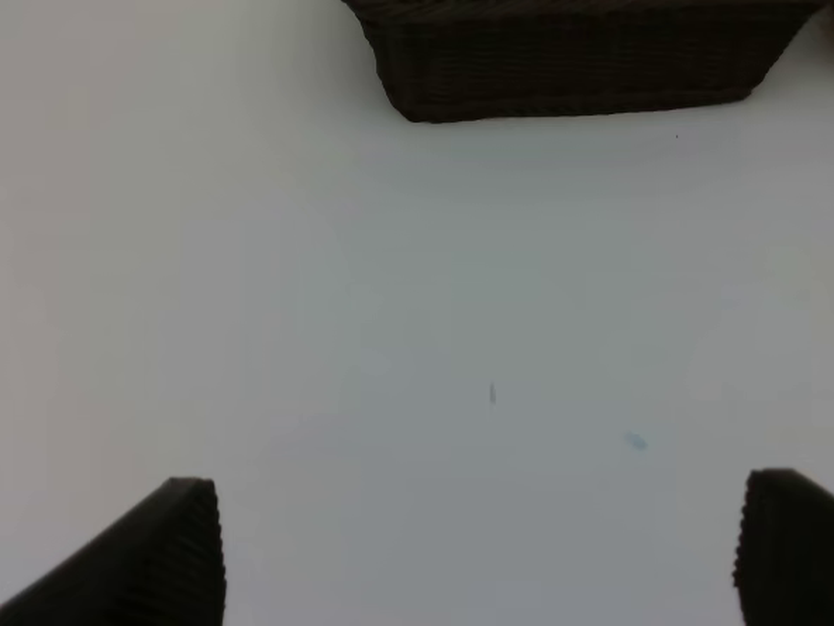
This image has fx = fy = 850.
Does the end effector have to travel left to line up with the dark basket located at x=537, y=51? no
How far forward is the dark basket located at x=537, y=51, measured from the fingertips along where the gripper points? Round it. about 40 cm
